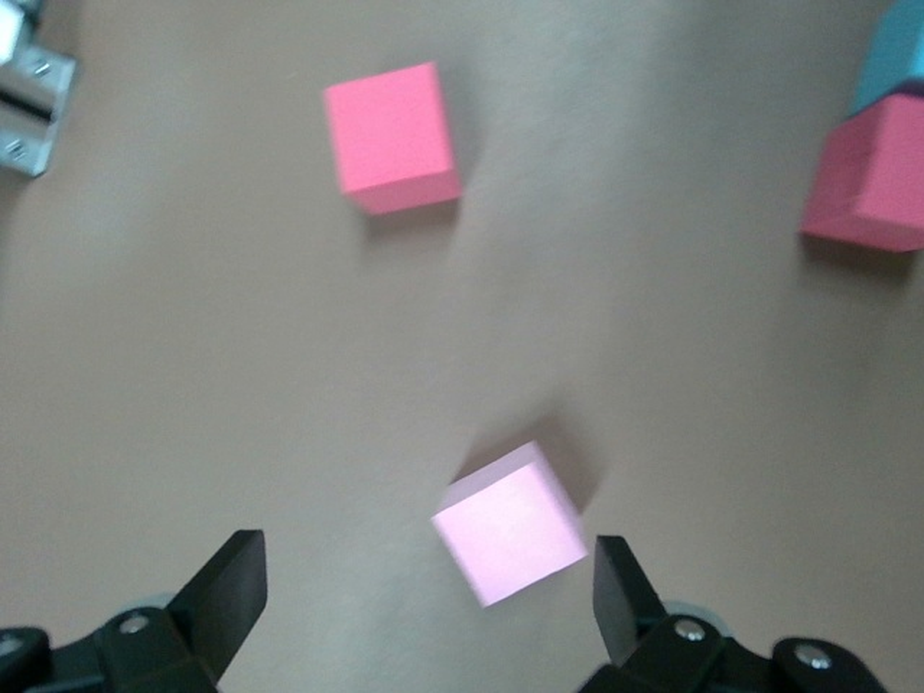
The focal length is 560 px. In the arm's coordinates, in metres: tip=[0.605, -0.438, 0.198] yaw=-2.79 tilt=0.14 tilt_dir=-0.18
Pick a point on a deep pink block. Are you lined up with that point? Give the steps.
Deep pink block: at (868, 195)
Spot straight below the gripper: (490, 442)
Gap right in the picture ~ 0.202 m
Gap up in the picture ~ 0.137 m
Picture right, in the arm's axes = (cos(yaw), sin(yaw)) = (cos(-2.79), sin(-2.79)) = (-0.939, -0.344)
Picture up, in the arm's axes = (-sin(yaw), cos(yaw)) = (0.344, -0.939)
Move = gap right * picture right + gap up * picture up = 0.202 * (-0.939, -0.344) + 0.137 * (0.344, -0.939) = (-0.143, -0.198) m
New position = tip + move = (0.605, -0.438) + (-0.143, -0.198) = (0.462, -0.636) m
Distance to move = sqrt((-0.143)**2 + (-0.198)**2) = 0.244 m
Lined up (within 0.02 m)? 0.244 >= 0.02, so no
